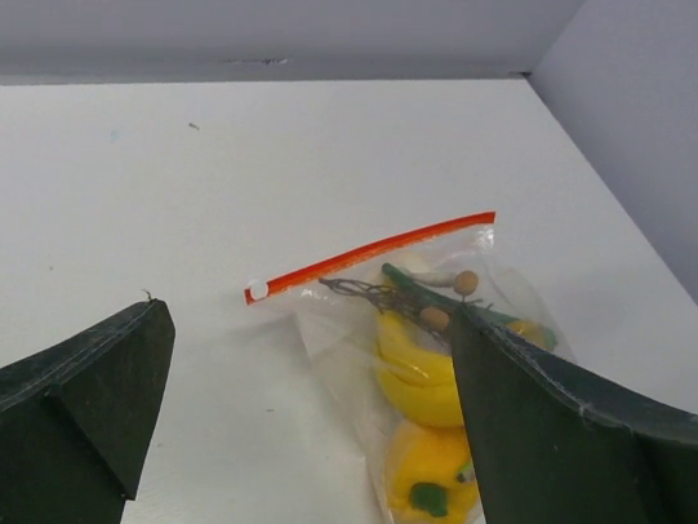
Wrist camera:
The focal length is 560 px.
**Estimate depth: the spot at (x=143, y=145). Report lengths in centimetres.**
57.1 cm

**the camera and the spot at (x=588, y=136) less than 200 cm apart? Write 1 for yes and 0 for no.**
1

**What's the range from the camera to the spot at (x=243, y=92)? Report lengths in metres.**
0.669 m

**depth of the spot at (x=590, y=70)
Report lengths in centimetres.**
87.3 cm

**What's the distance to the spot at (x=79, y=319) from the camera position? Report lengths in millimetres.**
450 mm

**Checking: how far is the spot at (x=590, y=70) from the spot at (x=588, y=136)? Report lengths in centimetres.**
10.1 cm

